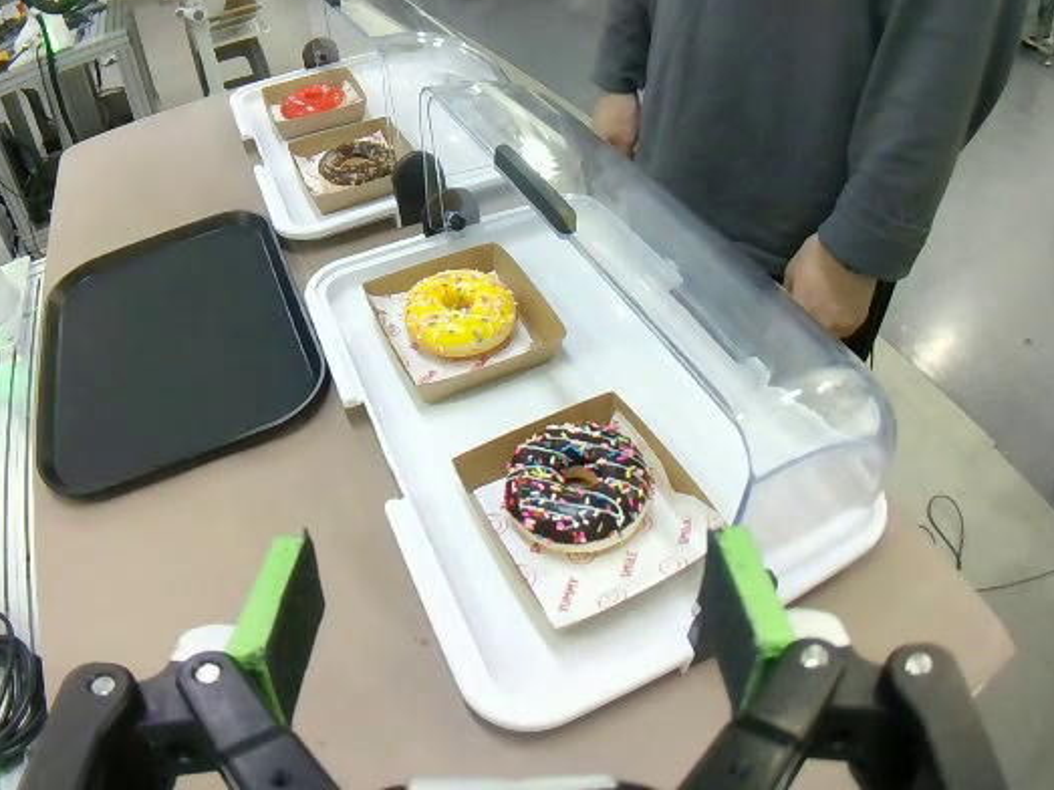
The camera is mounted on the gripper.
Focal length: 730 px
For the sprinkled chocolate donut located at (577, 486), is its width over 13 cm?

No.

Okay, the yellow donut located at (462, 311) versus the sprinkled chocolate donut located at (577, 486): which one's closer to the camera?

The sprinkled chocolate donut.

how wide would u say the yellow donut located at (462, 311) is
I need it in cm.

8.9 cm.

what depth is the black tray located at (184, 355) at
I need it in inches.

24.6 in.

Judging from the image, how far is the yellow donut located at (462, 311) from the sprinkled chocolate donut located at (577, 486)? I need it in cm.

19.8 cm.

